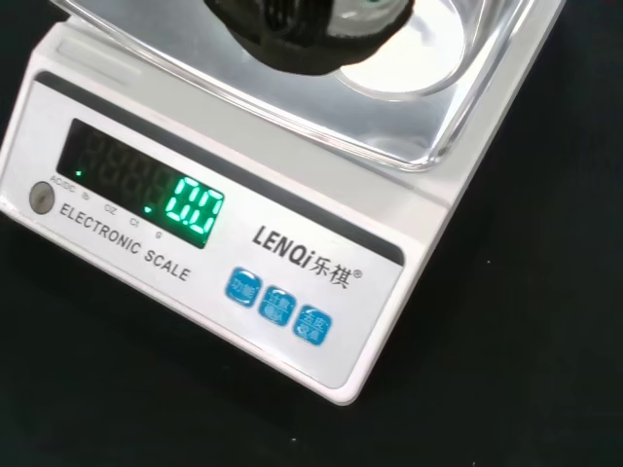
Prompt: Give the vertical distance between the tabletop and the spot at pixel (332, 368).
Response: 28 mm

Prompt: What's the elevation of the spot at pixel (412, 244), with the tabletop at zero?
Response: 53 mm

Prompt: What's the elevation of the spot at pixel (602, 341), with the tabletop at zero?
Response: 0 mm

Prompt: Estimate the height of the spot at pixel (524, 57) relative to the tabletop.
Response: 53 mm

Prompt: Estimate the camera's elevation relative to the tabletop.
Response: 265 mm

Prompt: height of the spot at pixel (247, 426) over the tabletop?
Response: 0 mm

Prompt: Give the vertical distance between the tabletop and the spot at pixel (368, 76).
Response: 66 mm

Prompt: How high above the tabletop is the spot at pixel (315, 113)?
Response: 70 mm

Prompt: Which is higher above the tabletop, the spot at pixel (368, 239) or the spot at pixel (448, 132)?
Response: the spot at pixel (448, 132)

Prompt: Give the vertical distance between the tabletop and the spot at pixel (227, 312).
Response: 26 mm

